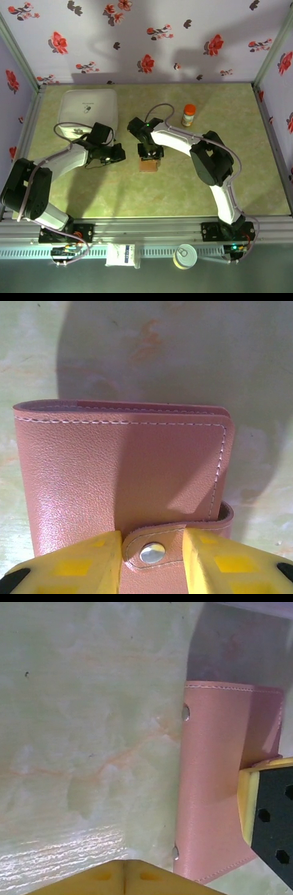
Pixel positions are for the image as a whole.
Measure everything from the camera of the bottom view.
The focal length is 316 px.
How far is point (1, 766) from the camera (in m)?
0.121
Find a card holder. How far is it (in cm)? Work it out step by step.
Location: (218, 799)
Opposite edges: (222, 874), (235, 684)
Apparent span = sqrt((235 - 222)**2 + (874 - 684)**2) = 190 px
True span ~ 10.4 cm
Distance = focal length * true span / apparent span = 316 * 10.4 / 190 = 17.3 cm
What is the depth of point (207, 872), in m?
0.171
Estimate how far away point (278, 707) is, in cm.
17.5
